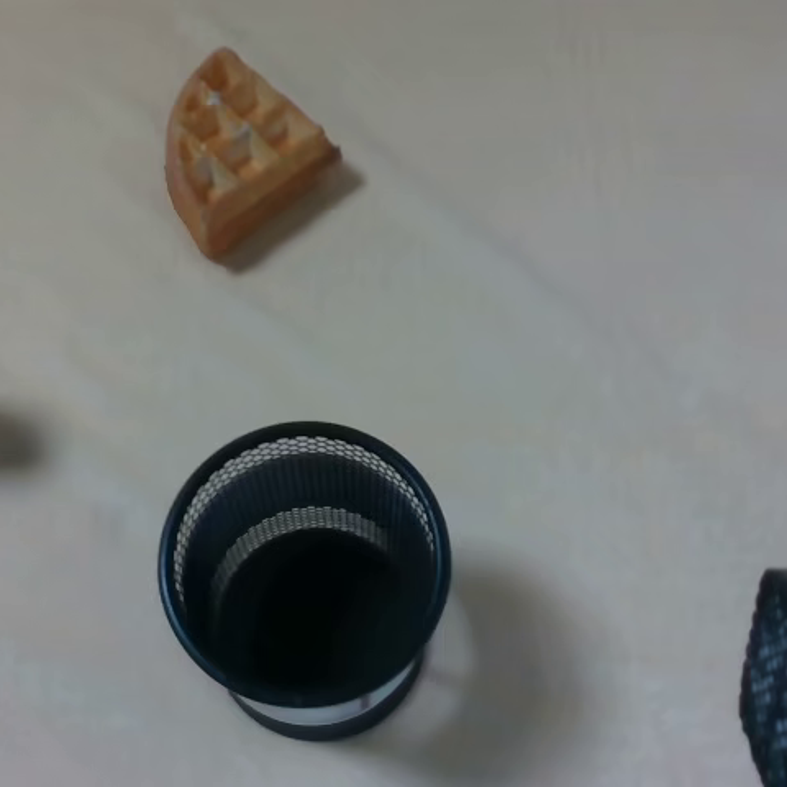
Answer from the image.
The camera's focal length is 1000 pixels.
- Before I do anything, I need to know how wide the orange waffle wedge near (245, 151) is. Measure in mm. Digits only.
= 74
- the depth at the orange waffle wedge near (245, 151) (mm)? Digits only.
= 462
